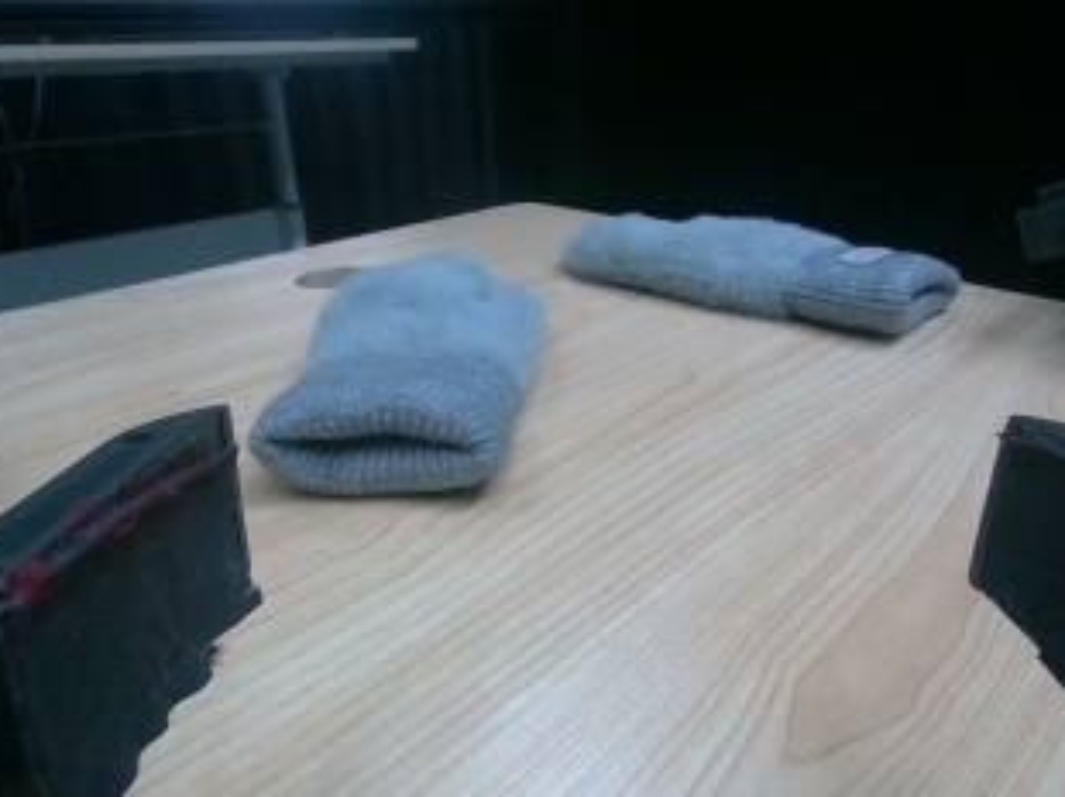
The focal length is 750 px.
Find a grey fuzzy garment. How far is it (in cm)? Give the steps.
Location: (760, 266)
Endpoints: (575, 237), (948, 299)
Apparent size = sqrt((948 - 575)^2 + (299 - 237)^2) = 378 px
True size ≈ 20.9 cm
Distance from the camera = focal length * true size / apparent size = 750 * 20.9 / 378 = 41.5 cm
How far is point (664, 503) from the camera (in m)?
0.240
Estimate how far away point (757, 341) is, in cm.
36.6
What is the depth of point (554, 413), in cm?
29.9
